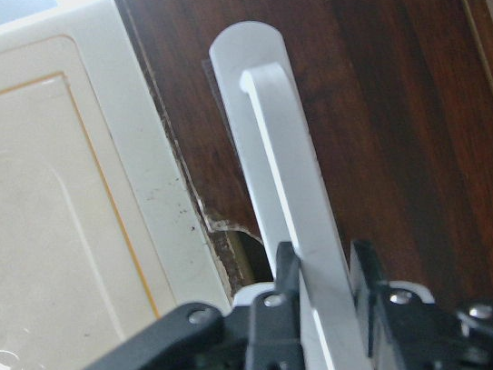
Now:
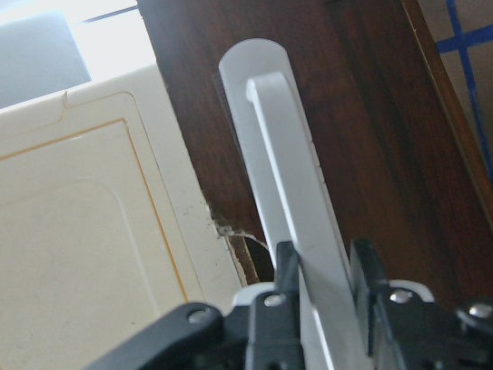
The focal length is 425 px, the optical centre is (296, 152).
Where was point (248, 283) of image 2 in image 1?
[232, 283]
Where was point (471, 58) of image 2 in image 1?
out of view
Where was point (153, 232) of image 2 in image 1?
[109, 222]
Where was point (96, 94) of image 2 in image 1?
[23, 37]
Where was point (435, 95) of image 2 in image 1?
[474, 45]
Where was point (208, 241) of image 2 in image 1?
[180, 233]
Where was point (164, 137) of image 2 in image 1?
[119, 98]
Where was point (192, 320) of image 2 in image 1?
on the gripper
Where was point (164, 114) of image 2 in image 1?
[118, 66]
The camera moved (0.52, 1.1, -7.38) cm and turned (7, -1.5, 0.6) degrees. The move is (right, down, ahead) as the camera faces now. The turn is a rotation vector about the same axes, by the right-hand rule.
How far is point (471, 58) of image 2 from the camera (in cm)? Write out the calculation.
Match in image 1: out of view, so can't triangulate
Depth by eye ~ 30.5 cm
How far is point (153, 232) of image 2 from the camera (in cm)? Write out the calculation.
Match in image 1: (109, 222)
Lens distortion: small
Corrected for the turn = (109, 222) rotated by (-7, 1.5, -0.6) degrees = (118, 278)
Parallax in y = 278 - 232 = 46 px
Pixels from centre = 278 - 152 = 126 px
Depth = (focal length * move down - pixels from centre * move ahead) / parallax = (425 * 1.1 - 126 * (-7.38)) / 46 = (467.5 - (-929.88)) / 46 = 1397.38 / 46 = 30.4 cm
